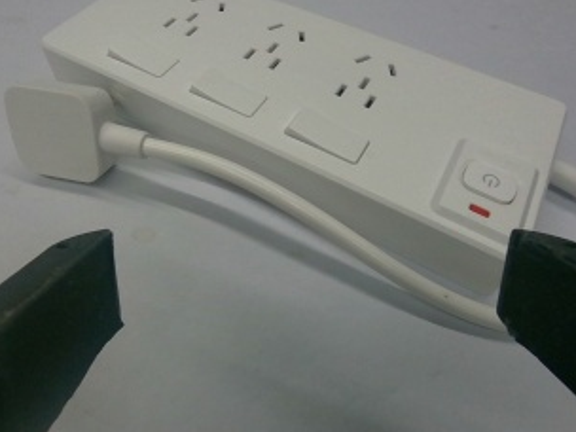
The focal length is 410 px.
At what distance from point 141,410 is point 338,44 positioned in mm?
164

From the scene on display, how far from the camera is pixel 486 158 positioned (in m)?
0.152

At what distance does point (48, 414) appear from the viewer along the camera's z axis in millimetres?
66

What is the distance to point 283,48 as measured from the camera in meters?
0.182

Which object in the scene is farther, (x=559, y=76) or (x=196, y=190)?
(x=559, y=76)

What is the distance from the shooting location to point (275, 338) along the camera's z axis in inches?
5.43

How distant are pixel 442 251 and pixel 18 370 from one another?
12.5cm

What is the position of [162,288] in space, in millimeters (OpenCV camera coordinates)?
(-45, 26, 145)

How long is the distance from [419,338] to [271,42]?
0.136 meters

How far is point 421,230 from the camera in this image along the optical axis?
14.1 centimetres

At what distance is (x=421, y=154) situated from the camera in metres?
0.152

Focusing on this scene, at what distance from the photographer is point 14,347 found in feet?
0.191

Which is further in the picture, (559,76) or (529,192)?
(559,76)

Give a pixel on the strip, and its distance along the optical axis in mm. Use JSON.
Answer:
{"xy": [313, 107], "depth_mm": 163}

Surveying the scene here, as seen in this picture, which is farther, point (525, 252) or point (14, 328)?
point (525, 252)

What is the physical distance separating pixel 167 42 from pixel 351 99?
3.36 inches

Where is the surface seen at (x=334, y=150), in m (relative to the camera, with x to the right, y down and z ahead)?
(0.017, -0.024, 0.150)

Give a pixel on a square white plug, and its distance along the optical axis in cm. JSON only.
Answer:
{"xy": [57, 129], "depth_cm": 14.9}

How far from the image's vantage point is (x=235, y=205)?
16.6cm
